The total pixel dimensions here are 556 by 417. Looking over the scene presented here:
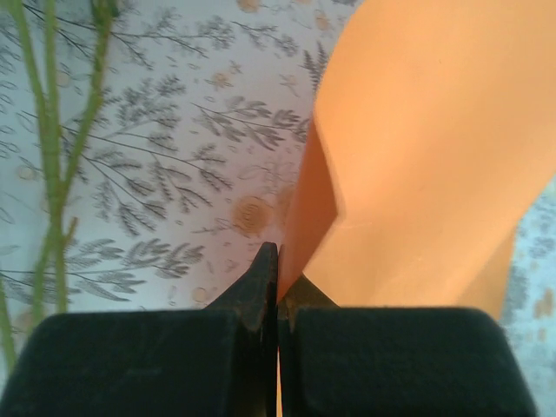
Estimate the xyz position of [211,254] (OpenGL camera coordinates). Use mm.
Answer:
(-42, -30, -226)

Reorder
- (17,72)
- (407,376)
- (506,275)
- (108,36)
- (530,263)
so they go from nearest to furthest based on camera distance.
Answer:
1. (407,376)
2. (17,72)
3. (108,36)
4. (506,275)
5. (530,263)

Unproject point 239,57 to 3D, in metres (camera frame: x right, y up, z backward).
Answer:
(-0.026, 0.110, -0.247)

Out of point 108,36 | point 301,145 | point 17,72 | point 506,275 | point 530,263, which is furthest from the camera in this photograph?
point 530,263

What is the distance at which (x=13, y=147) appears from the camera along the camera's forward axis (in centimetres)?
17.1

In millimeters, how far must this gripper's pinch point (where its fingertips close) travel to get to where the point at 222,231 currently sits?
91

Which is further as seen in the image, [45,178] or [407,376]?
[45,178]

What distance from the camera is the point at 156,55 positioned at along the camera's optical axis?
0.21 metres

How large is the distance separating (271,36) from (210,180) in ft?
0.41

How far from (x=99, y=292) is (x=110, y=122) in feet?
0.32

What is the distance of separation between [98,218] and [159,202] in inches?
1.39

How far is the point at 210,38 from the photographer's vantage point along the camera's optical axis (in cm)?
23.5

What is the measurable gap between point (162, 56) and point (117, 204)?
9.9 cm

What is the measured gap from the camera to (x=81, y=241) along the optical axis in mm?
186

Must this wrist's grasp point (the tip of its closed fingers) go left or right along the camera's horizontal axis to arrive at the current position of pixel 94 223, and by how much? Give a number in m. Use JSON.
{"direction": "left", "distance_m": 0.102}

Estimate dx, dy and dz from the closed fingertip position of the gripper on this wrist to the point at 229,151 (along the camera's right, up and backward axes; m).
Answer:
(-0.033, 0.059, -0.089)

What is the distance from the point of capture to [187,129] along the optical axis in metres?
0.22

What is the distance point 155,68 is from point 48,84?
61 mm

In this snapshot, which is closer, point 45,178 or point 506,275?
point 45,178

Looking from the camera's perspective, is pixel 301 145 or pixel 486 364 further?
pixel 301 145

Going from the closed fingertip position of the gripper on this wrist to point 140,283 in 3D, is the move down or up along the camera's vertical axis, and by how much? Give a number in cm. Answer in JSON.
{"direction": "down", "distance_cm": 2.5}

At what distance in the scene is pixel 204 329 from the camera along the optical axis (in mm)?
33

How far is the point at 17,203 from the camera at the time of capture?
0.17 meters

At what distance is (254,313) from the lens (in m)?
0.08

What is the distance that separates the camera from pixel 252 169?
24.7cm

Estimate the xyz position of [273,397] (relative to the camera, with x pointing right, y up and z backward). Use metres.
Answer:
(0.000, -0.047, -0.085)

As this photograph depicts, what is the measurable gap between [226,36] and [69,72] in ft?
0.35
